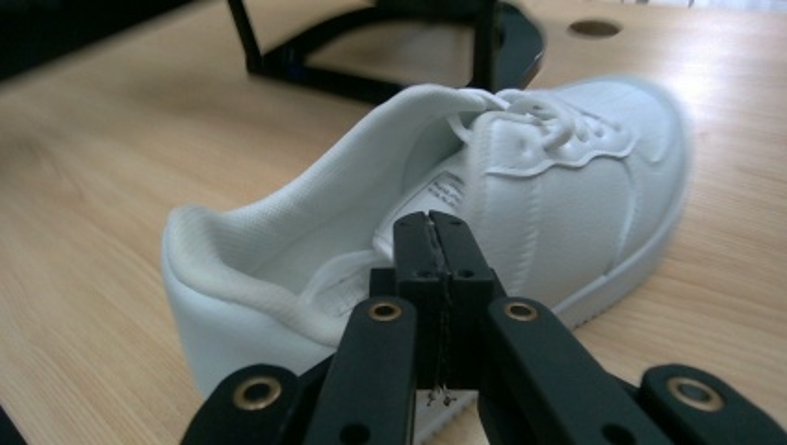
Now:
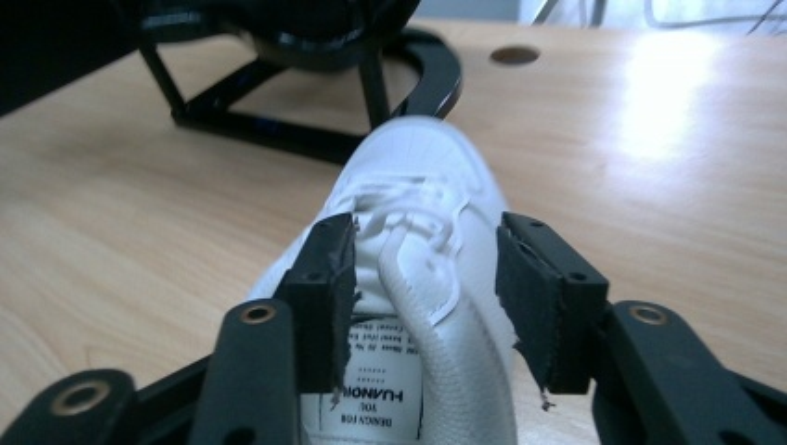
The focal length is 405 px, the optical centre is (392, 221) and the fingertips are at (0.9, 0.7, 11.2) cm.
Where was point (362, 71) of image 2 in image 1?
[476, 21]
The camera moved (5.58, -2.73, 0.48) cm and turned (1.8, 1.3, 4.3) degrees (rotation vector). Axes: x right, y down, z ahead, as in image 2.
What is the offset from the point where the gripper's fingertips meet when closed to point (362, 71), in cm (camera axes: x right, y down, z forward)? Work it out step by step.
In image 1: (476, 21)
Lens distortion: small
With the camera's turn undone = (476, 21) rotated by (-1.8, -1.3, -4.3) degrees = (451, 32)
Disparity in x = 451 - 362 = 89 px
Pixels from centre = 451 - 392 = 59 px
Depth = (focal length × move right - pixels from centre × move ahead) / disparity = (405 × 5.58 - 59 × 0.48) / 89 = (2259.9 - 28.32) / 89 = 2231.58 / 89 = 25.1 cm
Right of the camera = (x - centre x) × depth / focal length = (362 - 392) × 25.1 / 405 = -1.9 cm
Down from the camera = (y - centre y) × depth / focal length = (71 - 221) × 25.1 / 405 = -9.3 cm
Offset = (right, down, depth) - fingertips = (-1.9, -9.3, 25.1) - (0.9, 0.7, 11.2) = (-2.8, -10.0, 13.9) cm
Would the fingertips close on that exact spot? no
